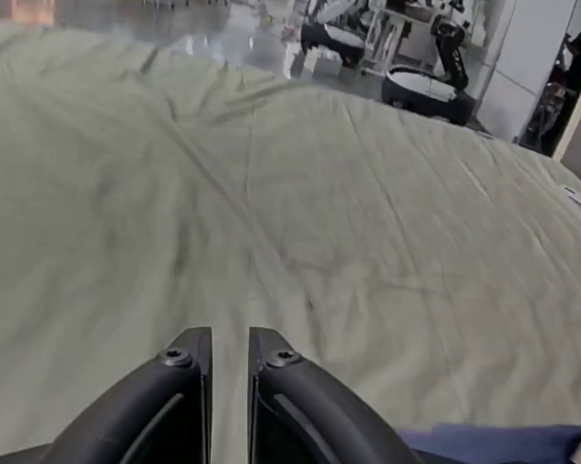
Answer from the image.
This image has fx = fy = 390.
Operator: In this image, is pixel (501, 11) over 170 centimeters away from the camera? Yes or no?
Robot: yes
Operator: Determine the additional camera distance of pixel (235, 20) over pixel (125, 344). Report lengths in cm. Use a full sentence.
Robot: Pixel (235, 20) is more remote from the camera than pixel (125, 344) by 446.6 centimeters.
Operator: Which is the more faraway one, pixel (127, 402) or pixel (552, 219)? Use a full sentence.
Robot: Checking pixel (127, 402) against pixel (552, 219), the farther from the camera turns out to be pixel (552, 219).
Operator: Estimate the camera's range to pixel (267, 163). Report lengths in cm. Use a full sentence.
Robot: The camera depth at pixel (267, 163) is 56.1 centimeters.
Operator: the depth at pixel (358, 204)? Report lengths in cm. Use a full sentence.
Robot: Looking through the camera, pixel (358, 204) is about 54.9 centimeters away.
